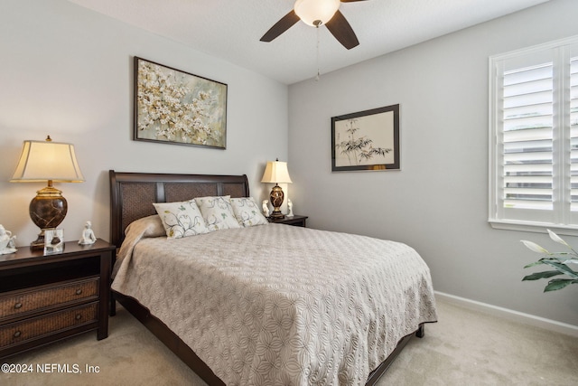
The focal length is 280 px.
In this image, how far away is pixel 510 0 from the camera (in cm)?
224

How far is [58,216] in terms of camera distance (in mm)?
2104

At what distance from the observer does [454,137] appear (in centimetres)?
273

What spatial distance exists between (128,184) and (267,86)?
234 cm

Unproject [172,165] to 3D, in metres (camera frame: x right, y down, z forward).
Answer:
(-1.27, -0.30, 3.04)

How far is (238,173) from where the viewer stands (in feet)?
12.1

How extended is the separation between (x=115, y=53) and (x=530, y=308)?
437 cm

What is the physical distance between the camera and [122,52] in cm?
266

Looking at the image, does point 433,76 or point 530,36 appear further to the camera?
point 433,76

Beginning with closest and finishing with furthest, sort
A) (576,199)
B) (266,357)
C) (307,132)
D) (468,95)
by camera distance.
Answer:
1. (266,357)
2. (576,199)
3. (468,95)
4. (307,132)

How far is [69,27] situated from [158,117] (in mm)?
964

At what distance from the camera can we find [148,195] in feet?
9.07

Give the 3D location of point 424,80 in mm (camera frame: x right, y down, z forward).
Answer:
(1429, -1187, 2916)

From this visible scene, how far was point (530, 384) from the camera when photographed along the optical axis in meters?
1.63

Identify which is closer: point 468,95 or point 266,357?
point 266,357

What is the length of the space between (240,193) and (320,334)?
2.62 m

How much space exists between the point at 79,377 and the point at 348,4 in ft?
10.7

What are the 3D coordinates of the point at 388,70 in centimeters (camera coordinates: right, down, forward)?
(114, -140, 318)

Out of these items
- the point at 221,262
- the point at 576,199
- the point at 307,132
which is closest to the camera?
the point at 221,262

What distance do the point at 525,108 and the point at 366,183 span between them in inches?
63.3

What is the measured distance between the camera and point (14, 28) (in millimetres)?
2133

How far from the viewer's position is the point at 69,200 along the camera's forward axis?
239 cm

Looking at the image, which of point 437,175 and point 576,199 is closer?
point 576,199
